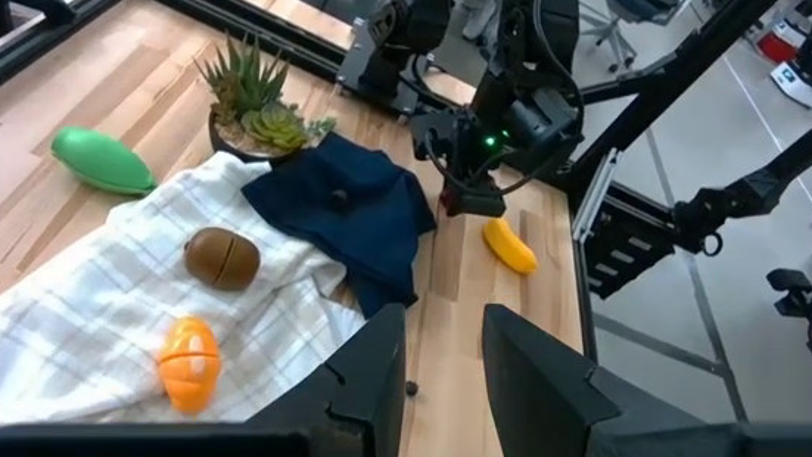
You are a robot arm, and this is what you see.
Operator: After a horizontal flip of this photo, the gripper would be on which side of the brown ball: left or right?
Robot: left
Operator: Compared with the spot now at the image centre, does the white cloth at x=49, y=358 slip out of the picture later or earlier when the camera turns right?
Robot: earlier
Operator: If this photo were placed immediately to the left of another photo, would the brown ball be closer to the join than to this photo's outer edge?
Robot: no
